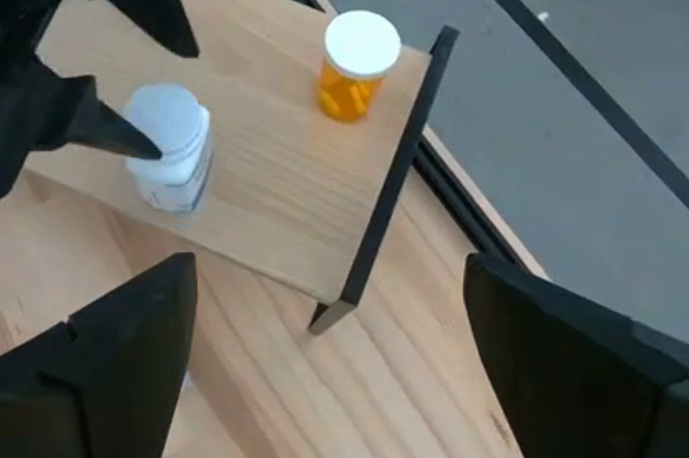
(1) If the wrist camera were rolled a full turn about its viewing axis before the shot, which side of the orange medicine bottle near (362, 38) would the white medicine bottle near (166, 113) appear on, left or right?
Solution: left
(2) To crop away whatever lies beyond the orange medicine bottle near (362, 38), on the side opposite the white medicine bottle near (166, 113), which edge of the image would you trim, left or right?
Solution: right
